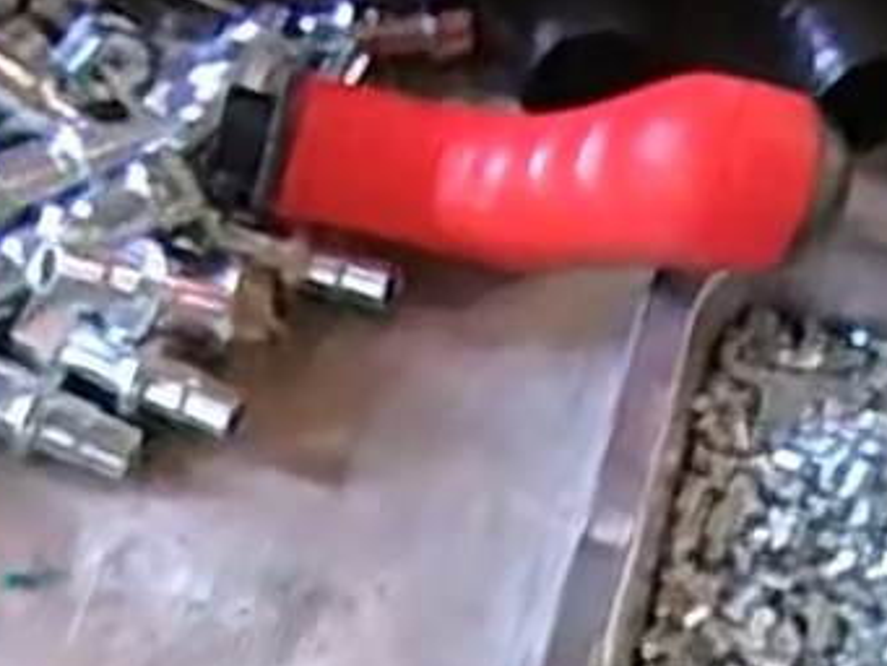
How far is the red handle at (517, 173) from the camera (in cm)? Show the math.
Edge pixels: (265, 173), (843, 173)
Physical span ≈ 12.1 cm
Span in the image = 843 − 265 = 578 px
Focal length ≈ 1970 px
Depth = focal length × physical span / span in the image = 1970 × 12.1 / 578 = 41.2 cm
